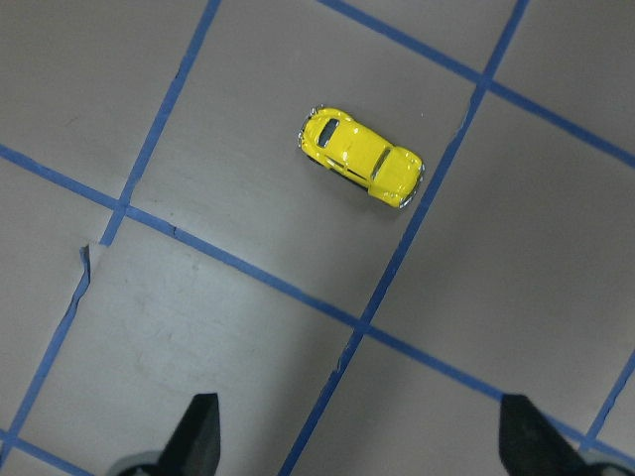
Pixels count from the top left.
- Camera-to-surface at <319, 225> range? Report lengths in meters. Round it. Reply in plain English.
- The distance from the camera to the surface at <319, 225> is 0.39 metres.
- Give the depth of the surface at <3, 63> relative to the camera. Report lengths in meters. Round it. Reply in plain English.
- Seen from the camera, the surface at <3, 63> lies at a depth of 0.37 metres.
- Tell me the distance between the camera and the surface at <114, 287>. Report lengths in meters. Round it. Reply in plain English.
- The camera depth at the surface at <114, 287> is 0.38 metres.
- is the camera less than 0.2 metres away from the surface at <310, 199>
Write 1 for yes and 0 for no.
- 0
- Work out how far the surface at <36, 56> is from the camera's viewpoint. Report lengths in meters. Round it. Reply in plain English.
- The surface at <36, 56> lies at roughly 0.38 metres from the camera.
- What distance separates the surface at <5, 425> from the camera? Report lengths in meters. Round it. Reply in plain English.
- The camera sees the surface at <5, 425> at a depth of 0.37 metres.
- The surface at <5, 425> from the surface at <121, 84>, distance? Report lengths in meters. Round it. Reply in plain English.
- Between the surface at <5, 425> and the surface at <121, 84>, the distance is 0.30 metres.
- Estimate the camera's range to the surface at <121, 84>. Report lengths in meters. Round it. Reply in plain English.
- The z-distance from the camera to the surface at <121, 84> is 0.38 metres.
